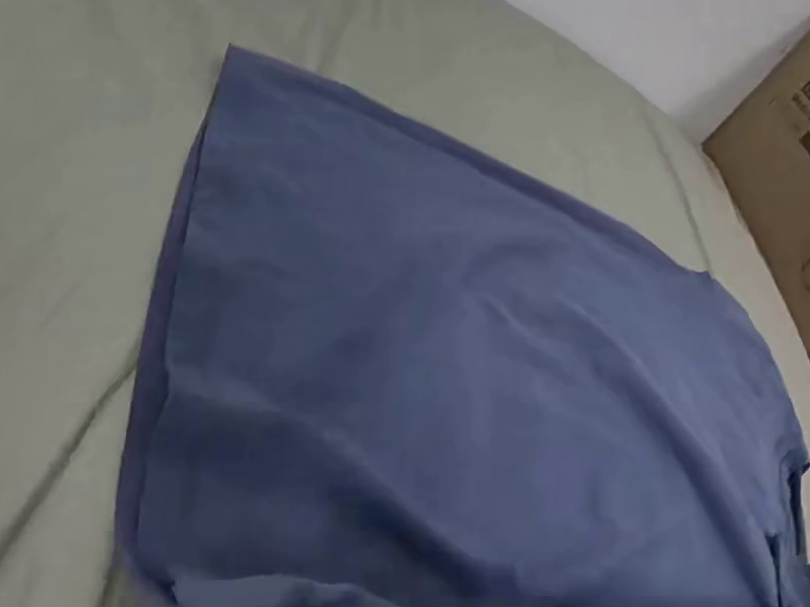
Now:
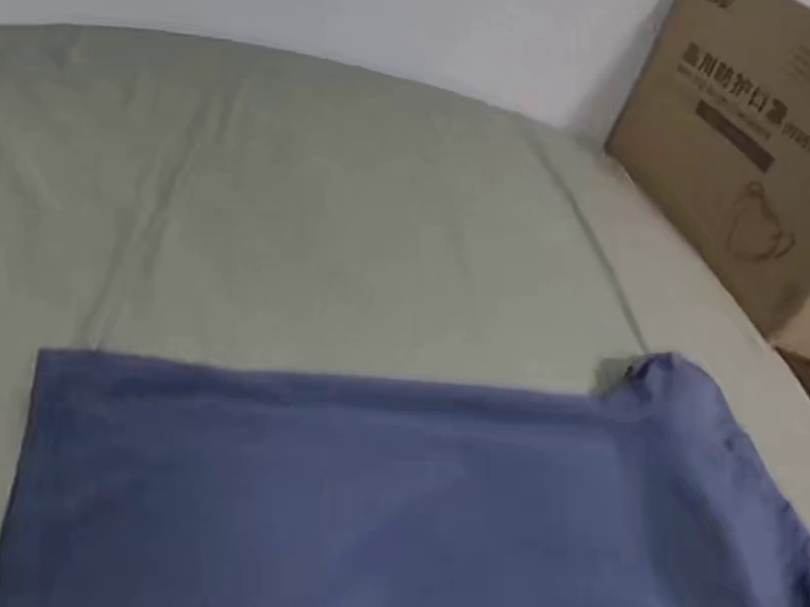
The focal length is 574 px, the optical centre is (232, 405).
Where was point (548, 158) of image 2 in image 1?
[656, 130]
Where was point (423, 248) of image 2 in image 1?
[558, 172]
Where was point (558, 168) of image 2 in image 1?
[663, 141]
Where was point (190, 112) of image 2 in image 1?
out of view
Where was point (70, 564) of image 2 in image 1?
[242, 357]
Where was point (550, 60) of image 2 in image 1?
[676, 48]
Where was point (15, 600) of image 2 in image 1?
[180, 382]
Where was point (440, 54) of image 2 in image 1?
[575, 8]
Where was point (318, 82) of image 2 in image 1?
out of view
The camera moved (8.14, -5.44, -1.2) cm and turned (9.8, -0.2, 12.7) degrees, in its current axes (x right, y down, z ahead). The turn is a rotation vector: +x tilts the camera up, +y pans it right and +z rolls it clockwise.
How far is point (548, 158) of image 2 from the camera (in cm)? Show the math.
Match in image 1: (656, 130)
Lens distortion: too large to triangulate
Depth by eye: about 80.3 cm
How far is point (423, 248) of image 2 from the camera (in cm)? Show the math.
Match in image 1: (558, 172)
Lens distortion: too large to triangulate
Depth by eye: about 49.7 cm
